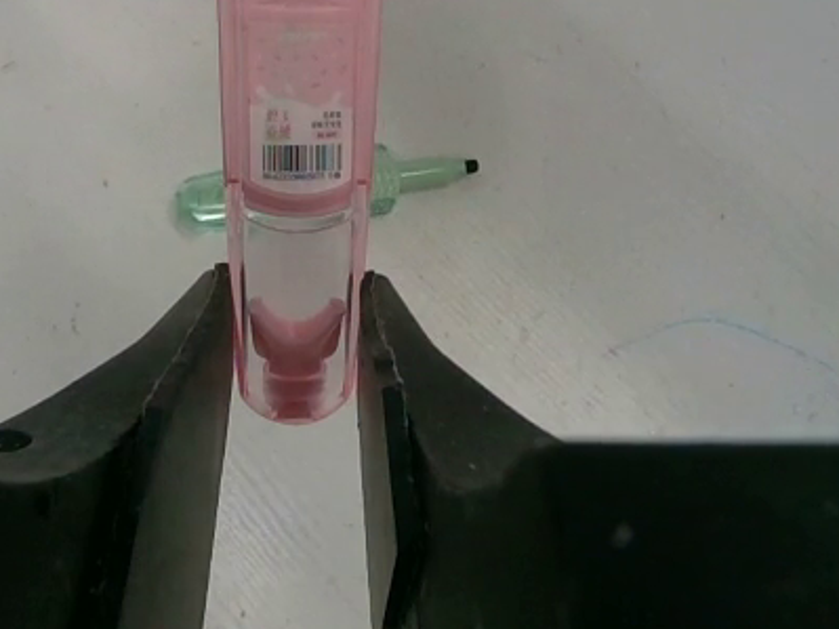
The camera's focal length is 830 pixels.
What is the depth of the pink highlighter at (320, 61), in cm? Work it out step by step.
Actual size ≈ 2.6 cm
Edges: (219, 61), (379, 61)
Size in pixels = 379 - 219 = 160 px
Distance from the camera = focal length · actual size / size in pixels = 830 · 2.6 / 160 = 13.5 cm
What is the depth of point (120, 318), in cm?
31.9
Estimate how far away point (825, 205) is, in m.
0.314
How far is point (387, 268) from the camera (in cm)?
31.8
